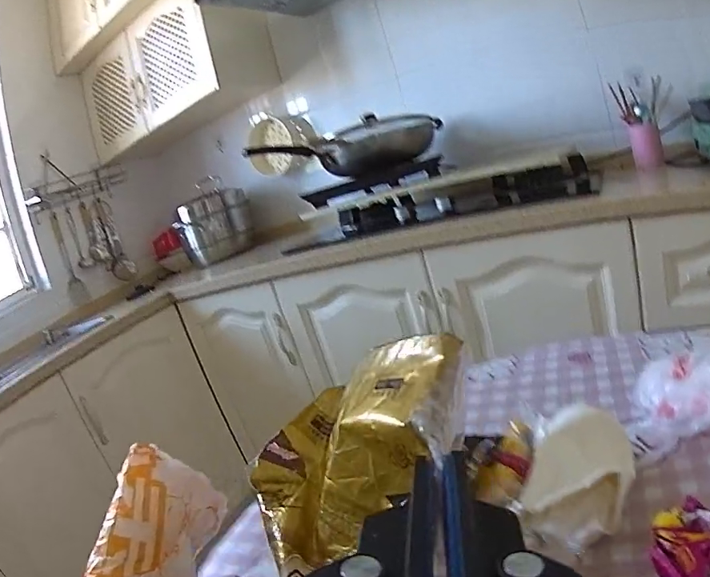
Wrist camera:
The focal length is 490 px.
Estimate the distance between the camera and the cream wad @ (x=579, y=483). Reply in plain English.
It's 23.9 cm away.
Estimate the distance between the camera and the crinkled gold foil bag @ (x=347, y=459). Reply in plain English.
I'd say 13.9 cm.
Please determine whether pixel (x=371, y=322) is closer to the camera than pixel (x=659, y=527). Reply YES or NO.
NO.
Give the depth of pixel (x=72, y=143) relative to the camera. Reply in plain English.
Maybe 172.2 cm.
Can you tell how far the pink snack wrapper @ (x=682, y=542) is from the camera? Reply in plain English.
I'd estimate 17.7 cm.
